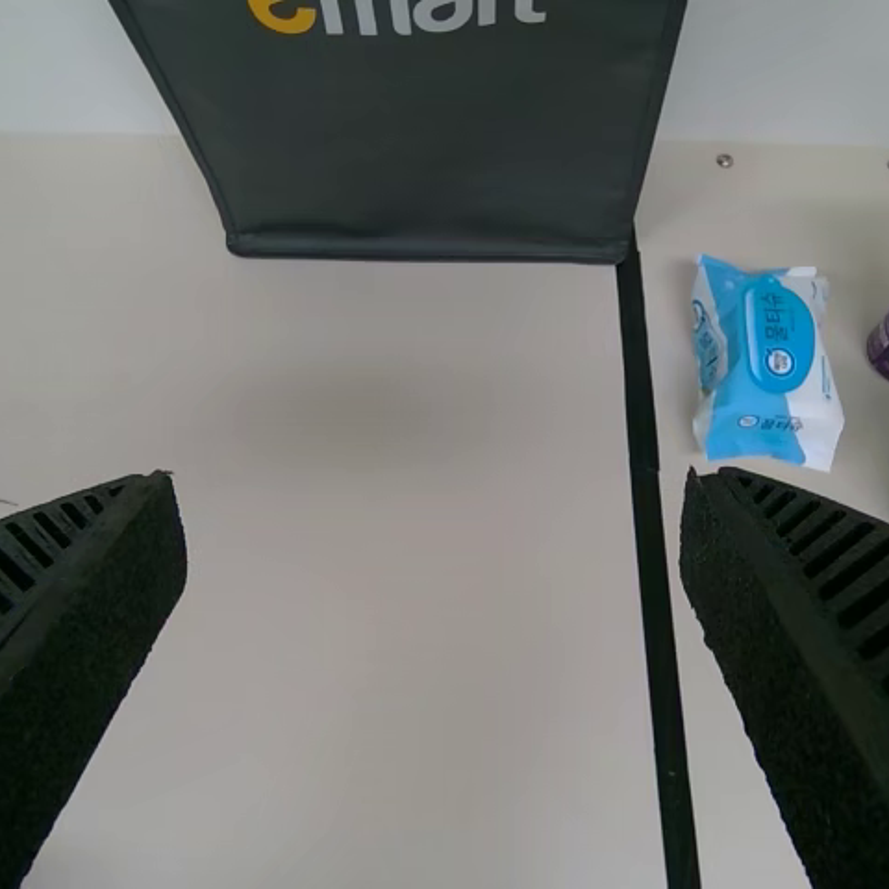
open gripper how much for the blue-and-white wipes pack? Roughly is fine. Around 80 millimetres, I'd say.
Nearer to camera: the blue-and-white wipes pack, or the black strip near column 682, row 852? The black strip is the nearer one.
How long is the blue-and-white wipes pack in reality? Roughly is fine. My estimate is 123 millimetres.
